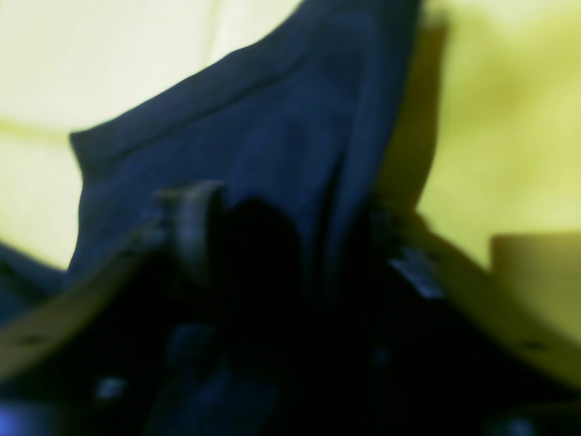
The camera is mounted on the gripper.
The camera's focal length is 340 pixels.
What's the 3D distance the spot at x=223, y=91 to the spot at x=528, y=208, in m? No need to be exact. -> From the spot at x=223, y=91 to the spot at x=528, y=208 it is 0.11 m.
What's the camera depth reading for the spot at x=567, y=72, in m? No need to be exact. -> The distance between the camera and the spot at x=567, y=72 comes out to 0.11 m.
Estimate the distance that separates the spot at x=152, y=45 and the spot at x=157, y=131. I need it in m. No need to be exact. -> The direct distance between the spot at x=152, y=45 and the spot at x=157, y=131 works out to 0.07 m.
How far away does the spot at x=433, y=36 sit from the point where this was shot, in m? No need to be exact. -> The camera sees the spot at x=433, y=36 at a depth of 0.13 m.
